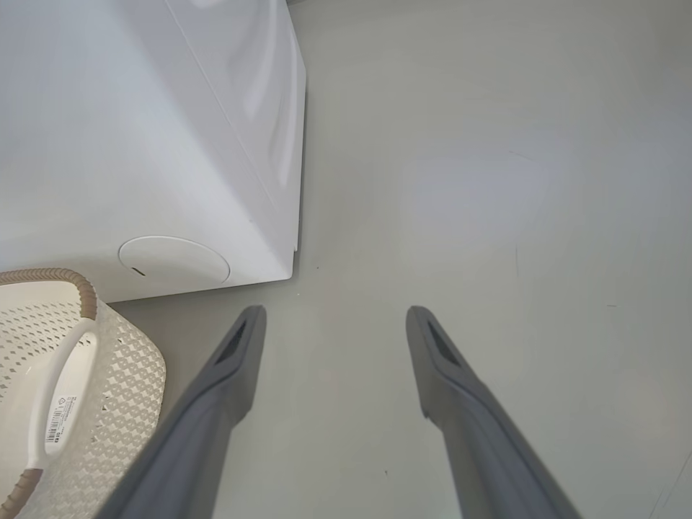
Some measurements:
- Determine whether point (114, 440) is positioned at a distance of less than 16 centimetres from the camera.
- No.
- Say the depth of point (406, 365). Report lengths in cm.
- 34.2 centimetres.
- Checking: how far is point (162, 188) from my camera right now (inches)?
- 10.4 inches.
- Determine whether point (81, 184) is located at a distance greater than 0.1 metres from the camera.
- Yes.
